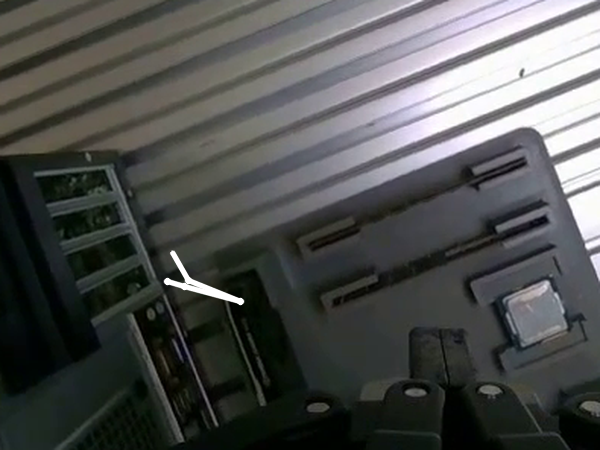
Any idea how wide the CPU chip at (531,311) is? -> 36 mm
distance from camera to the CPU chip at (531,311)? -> 356 mm
